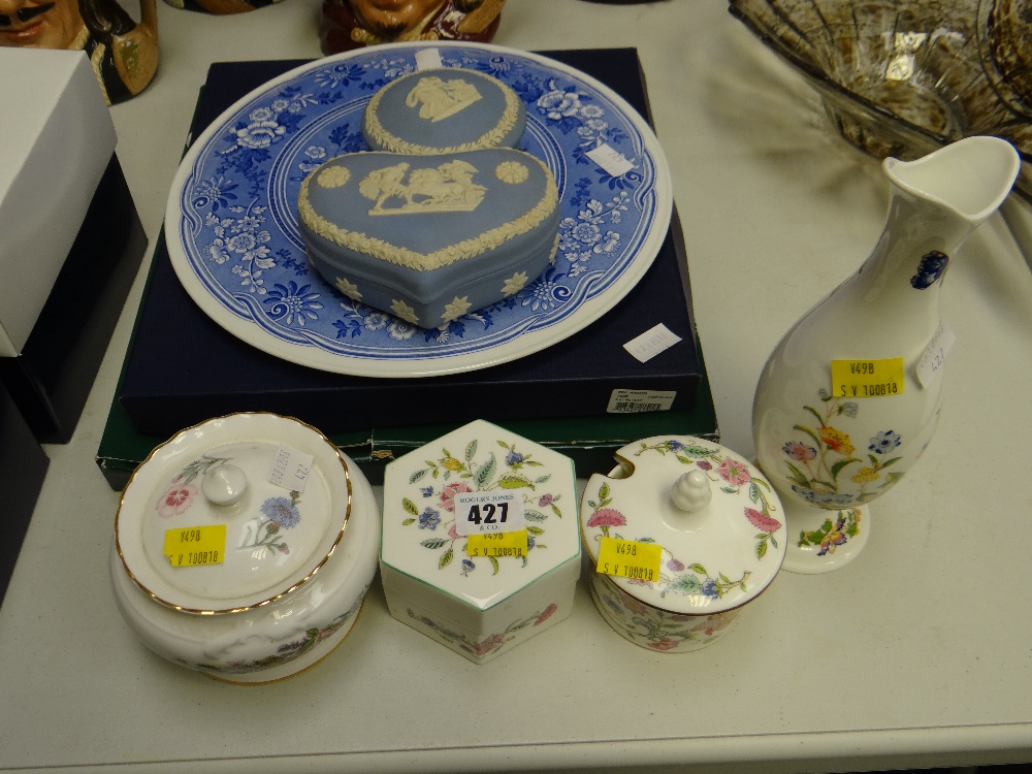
Q1. What width must the gripper clear to close on the round lidded sugar bowl at pixel [245, 547]?
A1. I'd put it at 11.1 centimeters.

Q2. I need the width of the hexagonal lidded box at pixel [481, 540].
A2. 8.3 centimeters or so.

Q3. Checking: how far is the vase foot from my camera right now?
A3. Somewhere near 60.1 centimeters.

Q4. From where this photo was taken, how far away is the round lidded sugar bowl at pixel [245, 547]?
A4. About 51.0 centimeters.

